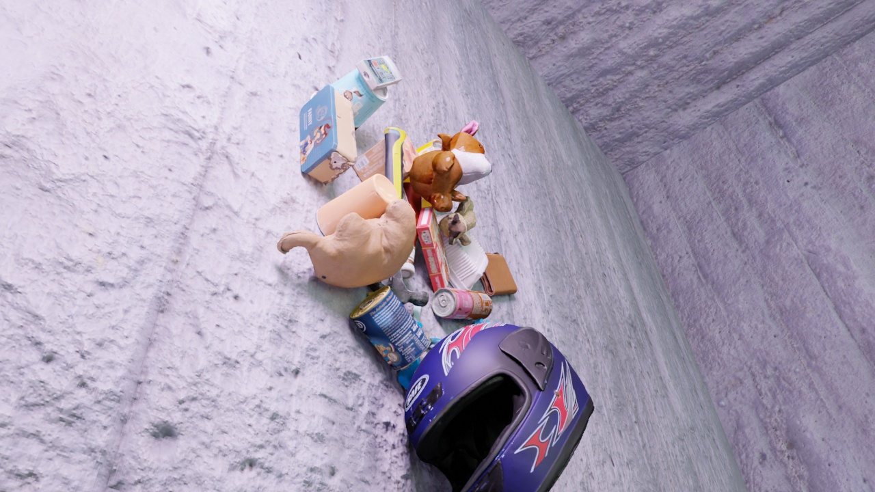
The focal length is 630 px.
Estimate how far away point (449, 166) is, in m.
1.131
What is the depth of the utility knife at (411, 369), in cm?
105.0
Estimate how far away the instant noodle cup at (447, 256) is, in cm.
131.9
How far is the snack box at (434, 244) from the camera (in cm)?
119.6
